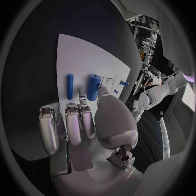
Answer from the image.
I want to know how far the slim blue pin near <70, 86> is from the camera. The camera is 4.7 inches from the slim blue pin near <70, 86>.
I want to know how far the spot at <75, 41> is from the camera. The camera is 3.3 inches from the spot at <75, 41>.
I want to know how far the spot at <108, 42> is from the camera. The camera is 5.2 inches from the spot at <108, 42>.
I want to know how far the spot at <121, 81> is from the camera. The camera is 11.1 inches from the spot at <121, 81>.
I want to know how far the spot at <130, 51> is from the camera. The camera is 8.9 inches from the spot at <130, 51>.
